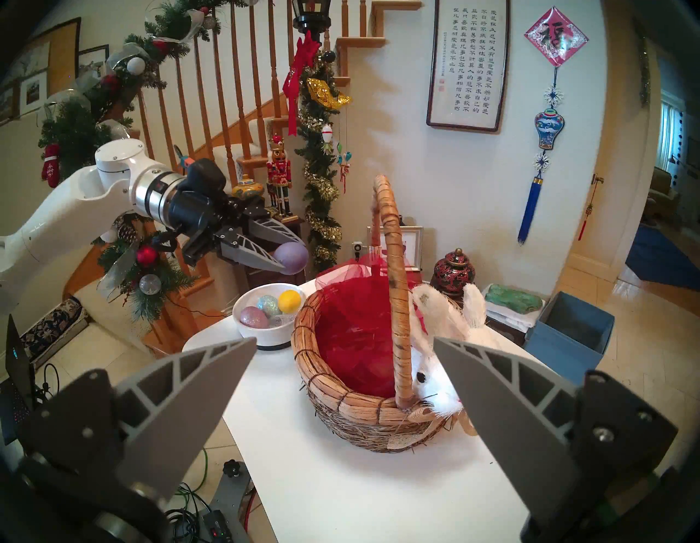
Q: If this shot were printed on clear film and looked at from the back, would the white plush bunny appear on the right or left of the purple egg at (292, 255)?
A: Left.
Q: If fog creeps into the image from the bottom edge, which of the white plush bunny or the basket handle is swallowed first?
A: The white plush bunny.
